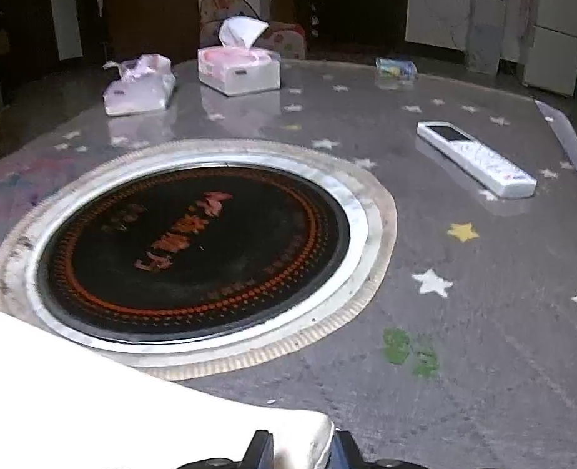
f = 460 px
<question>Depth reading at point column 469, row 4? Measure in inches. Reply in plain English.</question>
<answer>Its depth is about 153.9in.</answer>
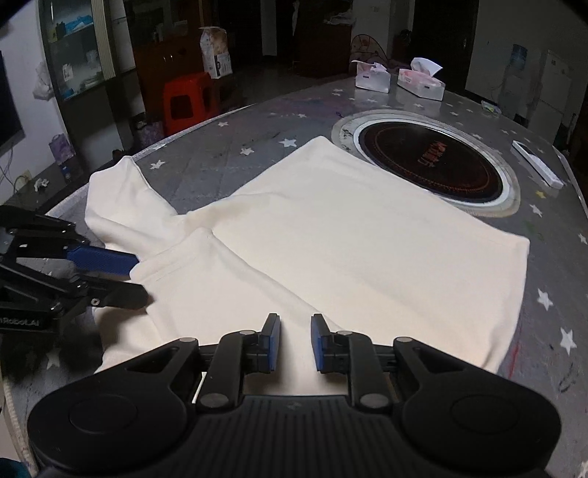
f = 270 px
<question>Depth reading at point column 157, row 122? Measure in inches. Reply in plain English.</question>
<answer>Its depth is about 59.3in.</answer>
